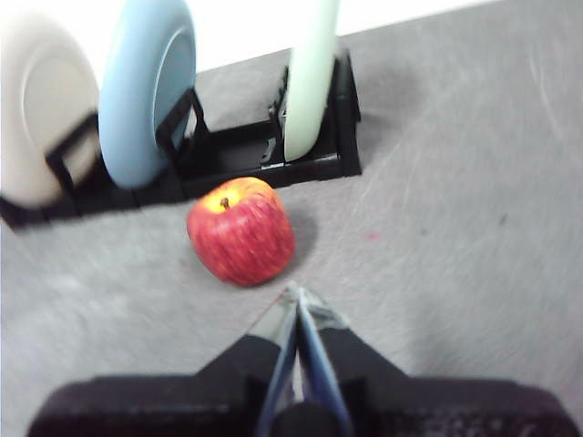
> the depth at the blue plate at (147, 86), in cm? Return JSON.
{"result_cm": 33.5}
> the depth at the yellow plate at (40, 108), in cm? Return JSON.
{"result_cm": 40.7}
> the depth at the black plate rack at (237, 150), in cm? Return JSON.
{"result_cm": 47.0}
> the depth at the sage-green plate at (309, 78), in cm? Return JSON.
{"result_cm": 30.4}
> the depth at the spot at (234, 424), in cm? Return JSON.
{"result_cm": 5.3}
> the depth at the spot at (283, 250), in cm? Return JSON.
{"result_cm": 28.7}
